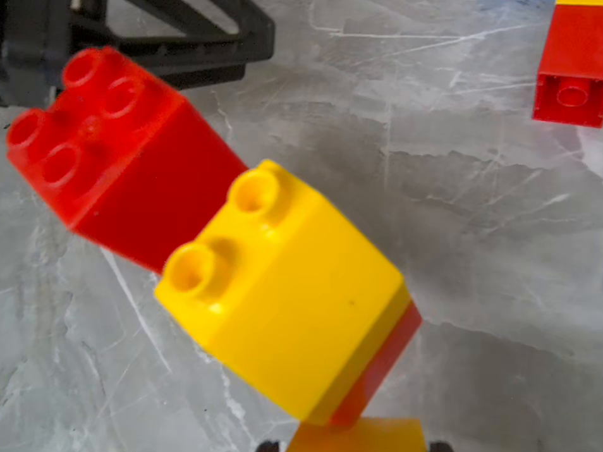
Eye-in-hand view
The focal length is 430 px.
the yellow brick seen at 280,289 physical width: 0.040 m
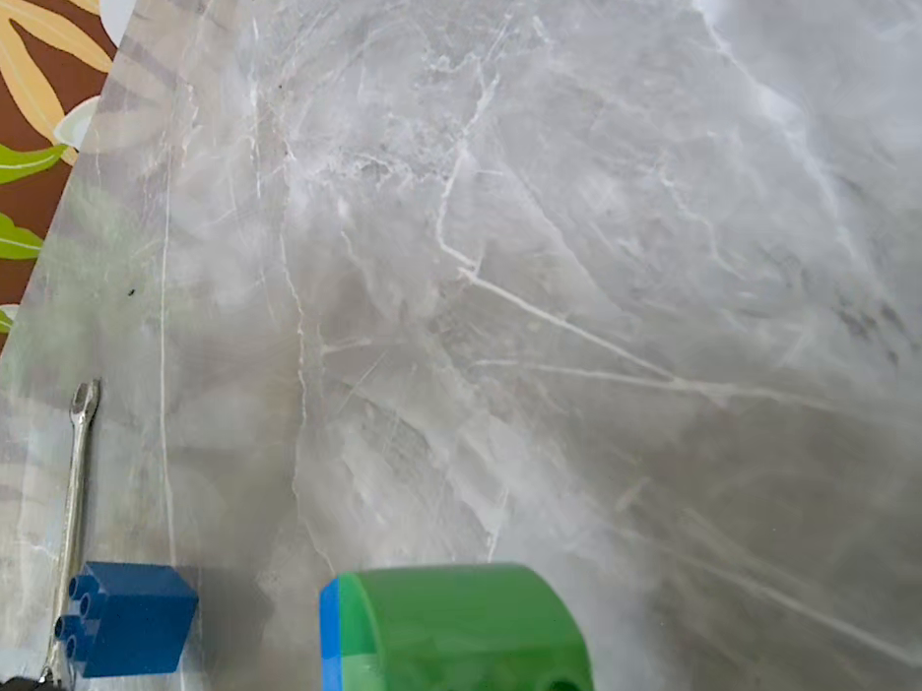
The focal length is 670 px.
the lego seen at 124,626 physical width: 0.052 m
